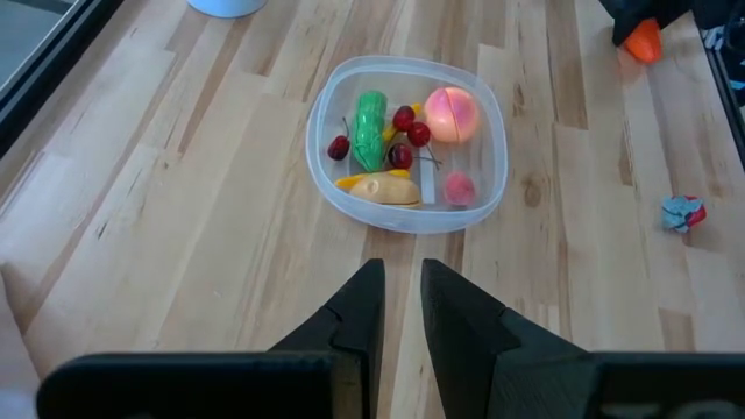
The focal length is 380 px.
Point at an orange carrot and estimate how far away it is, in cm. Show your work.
Position in the image: (643, 42)
Edge pixels: (633, 29), (661, 52)
Apparent size = √((661 - 633)² + (52 - 29)²) = 36 px
Actual size ≈ 4.6 cm
Depth = focal length × actual size / apparent size = 380 × 4.6 / 36 = 48.6 cm
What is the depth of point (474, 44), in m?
0.46
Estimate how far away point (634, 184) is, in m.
0.39
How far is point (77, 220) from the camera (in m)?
0.30
